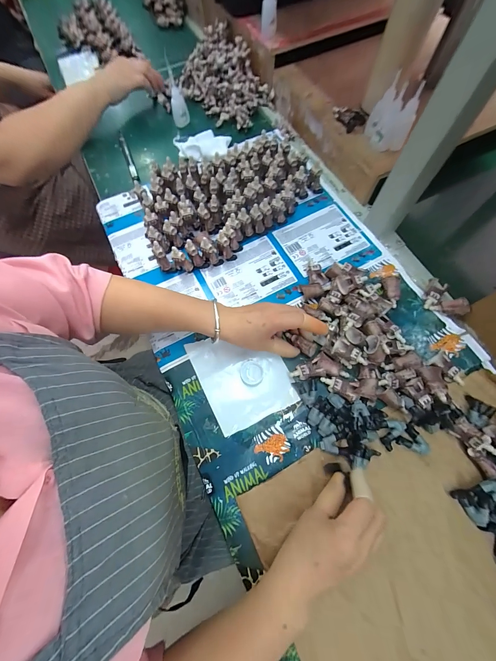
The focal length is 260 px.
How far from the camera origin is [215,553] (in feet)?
1.321

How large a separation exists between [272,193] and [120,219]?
28.7 cm

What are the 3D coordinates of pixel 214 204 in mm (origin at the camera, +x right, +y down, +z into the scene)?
(-57, -212, 437)

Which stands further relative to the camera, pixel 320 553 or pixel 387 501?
pixel 387 501

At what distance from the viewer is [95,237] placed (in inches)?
30.04

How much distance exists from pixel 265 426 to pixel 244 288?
21.7cm

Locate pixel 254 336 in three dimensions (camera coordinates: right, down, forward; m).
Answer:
(0.009, 0.008, 0.340)

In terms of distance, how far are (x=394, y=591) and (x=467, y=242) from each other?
2.517ft

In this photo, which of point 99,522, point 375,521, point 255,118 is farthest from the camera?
point 255,118

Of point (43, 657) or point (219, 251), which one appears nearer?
point (43, 657)

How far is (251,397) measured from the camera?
369 mm

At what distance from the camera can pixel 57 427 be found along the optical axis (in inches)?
7.32

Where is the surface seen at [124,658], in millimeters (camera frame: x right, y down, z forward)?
(-84, 224, 177)

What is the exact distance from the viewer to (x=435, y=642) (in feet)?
0.892

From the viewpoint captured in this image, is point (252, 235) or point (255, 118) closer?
point (252, 235)

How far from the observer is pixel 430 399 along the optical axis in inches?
13.48

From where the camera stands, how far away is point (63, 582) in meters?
0.153

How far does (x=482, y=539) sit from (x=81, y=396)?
1.506 feet

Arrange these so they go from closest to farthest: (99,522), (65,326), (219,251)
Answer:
(99,522) → (65,326) → (219,251)

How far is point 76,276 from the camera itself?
0.309 metres

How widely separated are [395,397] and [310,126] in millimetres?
518

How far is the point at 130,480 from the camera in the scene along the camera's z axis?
0.212m

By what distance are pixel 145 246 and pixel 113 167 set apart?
22.5 centimetres
